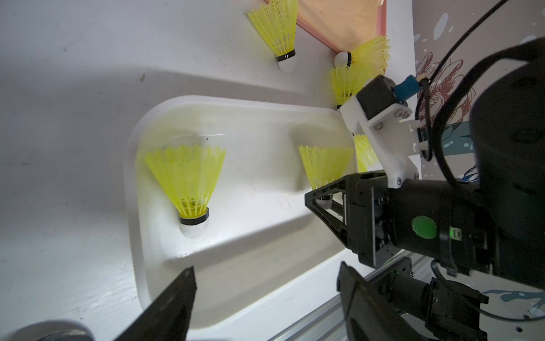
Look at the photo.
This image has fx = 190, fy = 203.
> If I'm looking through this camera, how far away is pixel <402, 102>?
About 16.6 cm from the camera.
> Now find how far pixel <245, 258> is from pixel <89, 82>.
Just about 21.4 cm.
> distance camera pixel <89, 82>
About 15.4 cm from the camera.
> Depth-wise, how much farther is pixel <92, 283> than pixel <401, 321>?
My estimate is 8.8 cm.
